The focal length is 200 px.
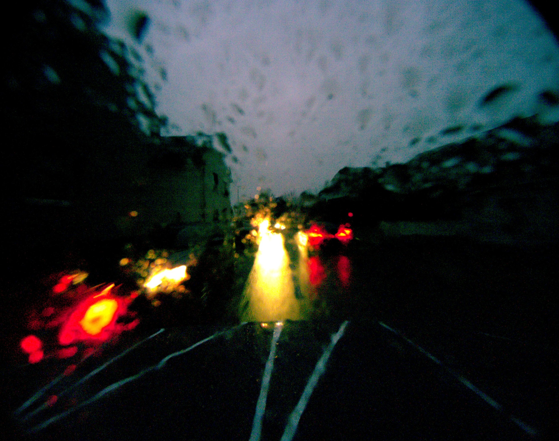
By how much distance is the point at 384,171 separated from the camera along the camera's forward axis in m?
34.7

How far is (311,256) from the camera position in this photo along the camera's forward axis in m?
9.00

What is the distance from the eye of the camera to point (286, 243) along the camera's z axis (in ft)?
47.0

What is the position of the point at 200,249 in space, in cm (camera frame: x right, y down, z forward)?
(-186, 61, 454)

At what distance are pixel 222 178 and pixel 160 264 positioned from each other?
51.1ft

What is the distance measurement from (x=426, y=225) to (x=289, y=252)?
23.4ft

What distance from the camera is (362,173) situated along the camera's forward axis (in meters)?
33.8

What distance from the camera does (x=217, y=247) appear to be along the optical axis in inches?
157

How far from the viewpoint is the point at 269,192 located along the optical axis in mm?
64006

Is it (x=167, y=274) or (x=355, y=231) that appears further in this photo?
(x=355, y=231)

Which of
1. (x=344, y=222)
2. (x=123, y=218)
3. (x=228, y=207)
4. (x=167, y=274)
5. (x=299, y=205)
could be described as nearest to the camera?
(x=167, y=274)

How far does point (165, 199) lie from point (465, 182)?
75.7ft

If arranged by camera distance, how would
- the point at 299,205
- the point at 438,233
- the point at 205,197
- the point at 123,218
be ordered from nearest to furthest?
the point at 123,218, the point at 438,233, the point at 205,197, the point at 299,205

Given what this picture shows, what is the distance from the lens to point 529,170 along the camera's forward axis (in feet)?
39.9

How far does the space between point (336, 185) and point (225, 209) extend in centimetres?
2240

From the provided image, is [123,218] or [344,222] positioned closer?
[123,218]

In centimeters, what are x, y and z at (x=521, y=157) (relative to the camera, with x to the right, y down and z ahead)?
(1640, -442, 1336)

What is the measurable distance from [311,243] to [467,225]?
26.5ft

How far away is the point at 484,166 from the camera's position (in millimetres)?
15110

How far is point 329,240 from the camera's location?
8189 millimetres

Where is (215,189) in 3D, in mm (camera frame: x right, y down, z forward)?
(-5302, -2691, 15925)

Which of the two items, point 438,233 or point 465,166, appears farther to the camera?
point 465,166

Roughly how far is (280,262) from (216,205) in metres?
9.50
